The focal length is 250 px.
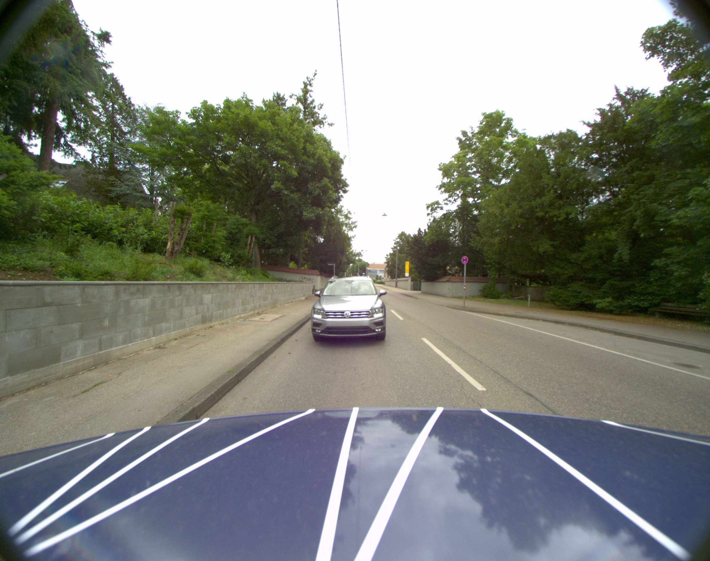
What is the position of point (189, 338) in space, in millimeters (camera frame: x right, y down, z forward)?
(-3906, 1303, 5840)

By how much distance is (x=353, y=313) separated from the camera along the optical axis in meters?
5.53

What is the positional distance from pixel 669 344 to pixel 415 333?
684 centimetres

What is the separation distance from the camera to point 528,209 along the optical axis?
1267 centimetres

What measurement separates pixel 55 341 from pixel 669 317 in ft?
62.7

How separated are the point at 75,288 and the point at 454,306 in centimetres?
1696

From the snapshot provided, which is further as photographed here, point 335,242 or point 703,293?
point 335,242

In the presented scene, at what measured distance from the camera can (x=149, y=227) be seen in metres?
9.26

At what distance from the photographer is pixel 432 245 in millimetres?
24835

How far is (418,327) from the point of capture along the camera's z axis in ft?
27.5

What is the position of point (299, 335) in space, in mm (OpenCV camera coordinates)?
(-1722, 1573, 7564)

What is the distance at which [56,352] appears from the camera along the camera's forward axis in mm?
3245

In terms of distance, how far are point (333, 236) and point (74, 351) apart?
2301 centimetres

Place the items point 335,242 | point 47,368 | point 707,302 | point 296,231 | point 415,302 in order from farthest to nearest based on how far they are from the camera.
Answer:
point 335,242 > point 296,231 > point 415,302 > point 707,302 > point 47,368

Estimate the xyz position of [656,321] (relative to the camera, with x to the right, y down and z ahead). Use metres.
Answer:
(12.47, 1.60, 10.35)

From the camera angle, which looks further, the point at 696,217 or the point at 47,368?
the point at 696,217

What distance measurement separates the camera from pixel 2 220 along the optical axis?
4051mm

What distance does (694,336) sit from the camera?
772 cm

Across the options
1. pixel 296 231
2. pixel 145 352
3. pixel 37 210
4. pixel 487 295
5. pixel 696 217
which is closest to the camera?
pixel 145 352

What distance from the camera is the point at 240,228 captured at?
13.1 meters

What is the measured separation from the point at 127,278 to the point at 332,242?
2453 cm

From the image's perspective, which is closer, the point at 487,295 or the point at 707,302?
the point at 707,302

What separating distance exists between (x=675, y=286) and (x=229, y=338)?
16726mm
